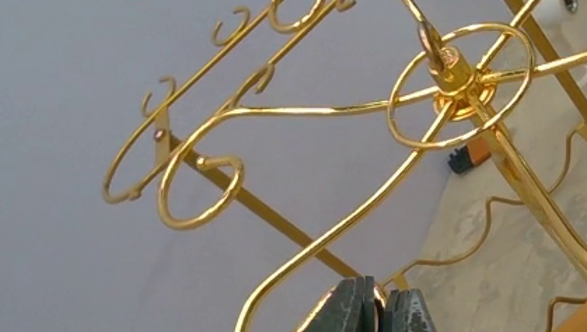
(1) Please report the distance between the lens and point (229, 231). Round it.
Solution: Around 55cm.
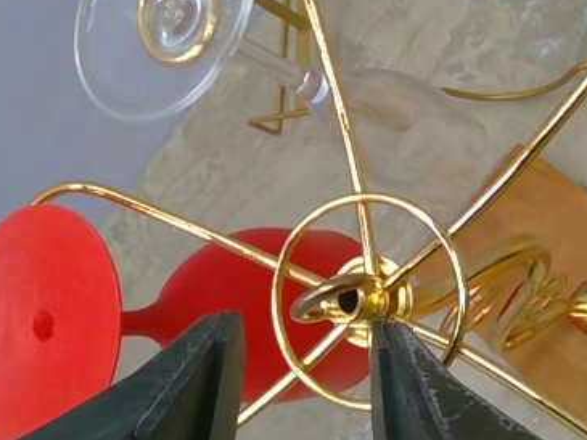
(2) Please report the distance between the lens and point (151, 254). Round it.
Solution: Around 67cm.
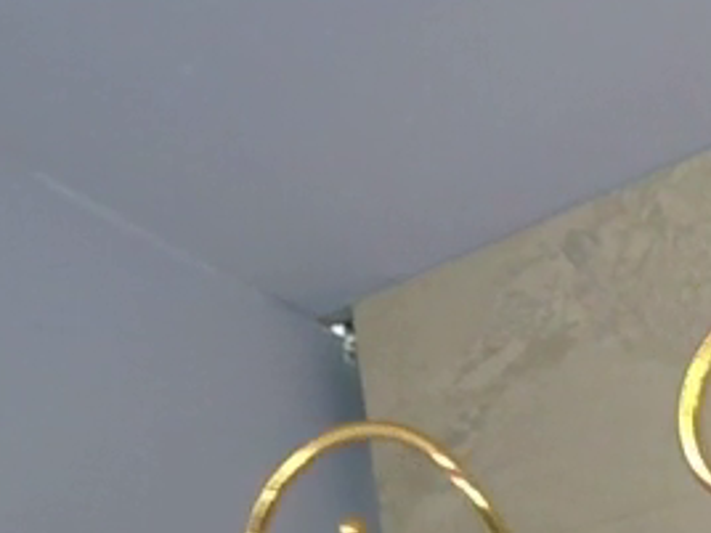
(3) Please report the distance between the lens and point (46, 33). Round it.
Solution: Around 50cm.
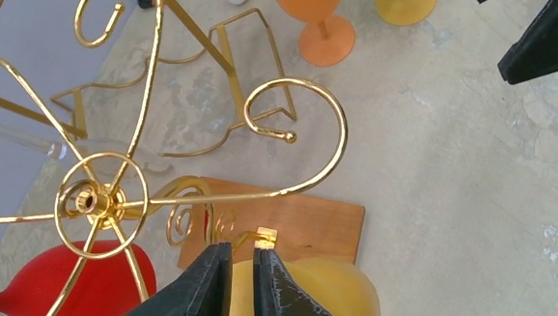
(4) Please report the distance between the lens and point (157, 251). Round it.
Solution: Around 54cm.
